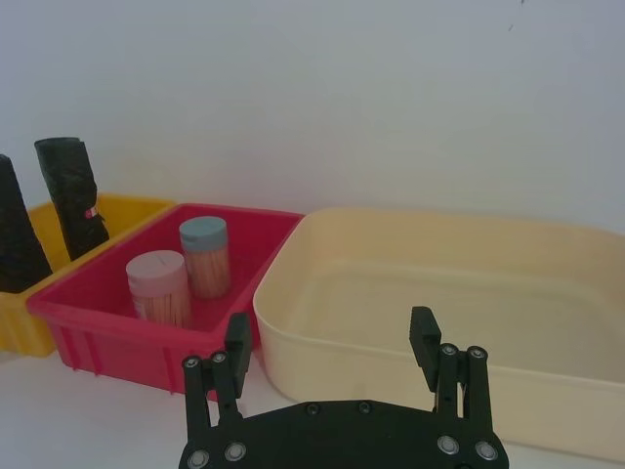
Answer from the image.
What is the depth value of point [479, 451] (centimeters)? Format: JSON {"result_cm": 9.8}
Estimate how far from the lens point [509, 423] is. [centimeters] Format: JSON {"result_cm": 23.5}
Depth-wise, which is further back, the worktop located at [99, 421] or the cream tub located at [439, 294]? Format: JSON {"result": "cream tub"}
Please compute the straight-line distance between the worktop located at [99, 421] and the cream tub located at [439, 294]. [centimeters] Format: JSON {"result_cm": 31.5}
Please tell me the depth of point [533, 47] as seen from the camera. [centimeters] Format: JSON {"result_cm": 34.5}
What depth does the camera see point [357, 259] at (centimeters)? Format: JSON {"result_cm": 43.3}
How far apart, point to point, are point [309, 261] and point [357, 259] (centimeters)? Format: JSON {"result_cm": 5.9}
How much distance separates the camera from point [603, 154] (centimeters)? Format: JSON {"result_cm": 36.6}
